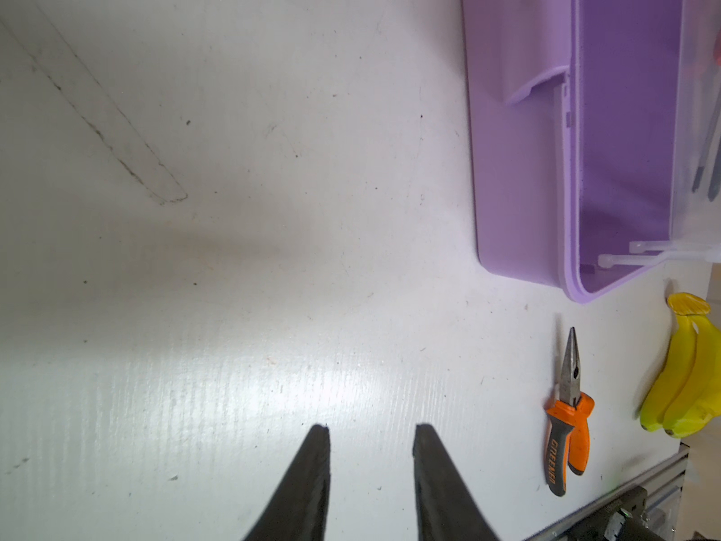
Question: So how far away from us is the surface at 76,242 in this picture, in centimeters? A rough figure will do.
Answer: 12 cm from the camera.

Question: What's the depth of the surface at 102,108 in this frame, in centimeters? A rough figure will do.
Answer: 12 cm.

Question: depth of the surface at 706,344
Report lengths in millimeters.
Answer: Maybe 384 mm.

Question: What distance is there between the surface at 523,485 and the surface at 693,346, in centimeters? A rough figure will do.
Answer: They're about 34 cm apart.

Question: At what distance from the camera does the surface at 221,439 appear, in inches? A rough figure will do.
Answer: Roughly 6 in.

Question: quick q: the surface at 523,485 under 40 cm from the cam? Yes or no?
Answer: Yes.

